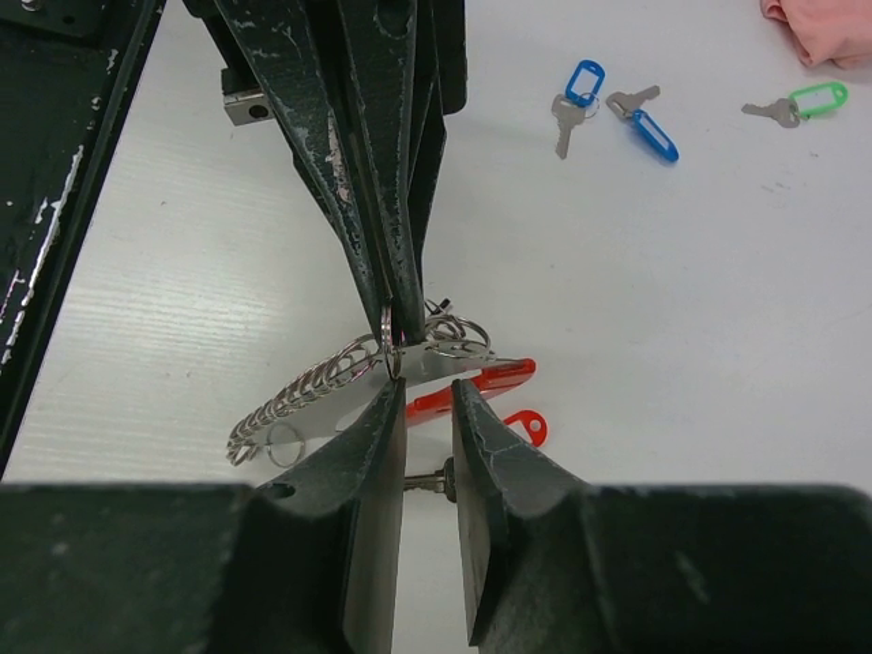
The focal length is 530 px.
By how much should the gripper move forward to bring its tips level with the silver key located at (782, 109)? I need it in cm. 32.8
How far must I translate sideways so my jaws align with the silver key located at (782, 109)? I need it in cm. Count right as positive. +28.7
